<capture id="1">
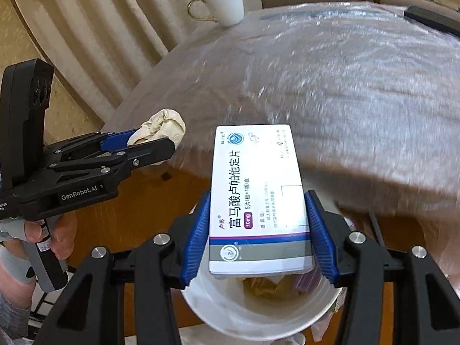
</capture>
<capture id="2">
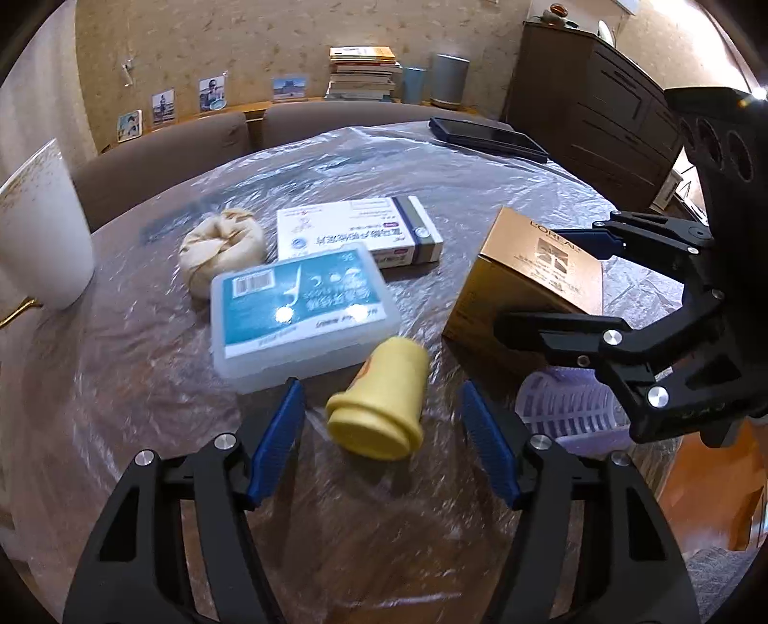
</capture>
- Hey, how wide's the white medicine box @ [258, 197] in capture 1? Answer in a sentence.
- The width across the white medicine box @ [258, 197] in capture 1 works out to 46mm.
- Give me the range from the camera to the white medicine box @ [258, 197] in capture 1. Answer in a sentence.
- The camera is separated from the white medicine box @ [258, 197] in capture 1 by 104mm.
